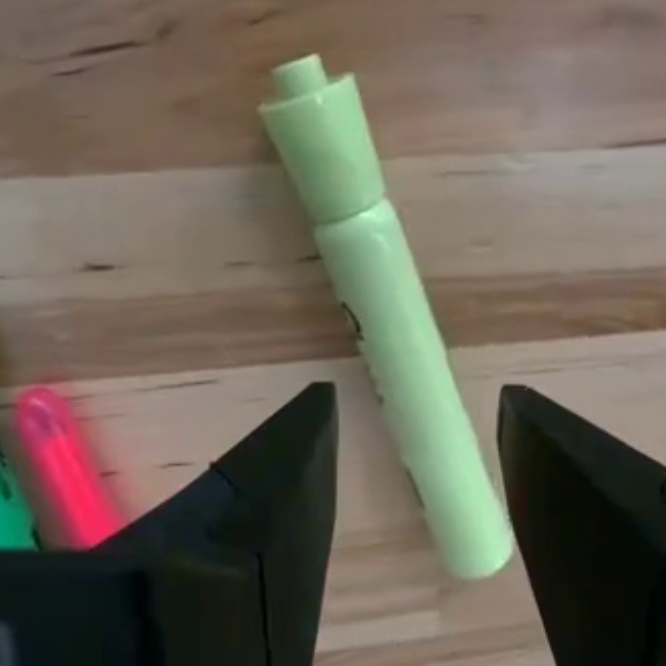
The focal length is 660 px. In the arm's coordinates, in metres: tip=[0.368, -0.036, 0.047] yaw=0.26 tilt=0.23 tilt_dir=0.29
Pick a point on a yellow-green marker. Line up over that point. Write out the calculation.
Yellow-green marker: at (395, 372)
Going straight down, the gripper lands at: (388, 354)
Offset right in the picture ≈ 0.002 m
Offset up in the picture ≈ -0.005 m
Picture right, in the arm's axes = (cos(yaw), sin(yaw)) = (cos(0.26), sin(0.26)) = (0.966, 0.257)
Picture up, in the arm's axes = (-sin(yaw), cos(yaw)) = (-0.257, 0.966)
Move = offset right · picture right + offset up · picture up = 0.002 · (0.966, 0.257) + (-0.005) · (-0.257, 0.966) = (0.003, -0.004) m
Target = tip + move = (0.368, -0.036) + (0.003, -0.004) = (0.371, -0.040) m
Distance to move = √(0.003² + (-0.004)²) = 0.005 m
Lined up before moving (within 0.02 m)? 0.005 < 0.02, so yes
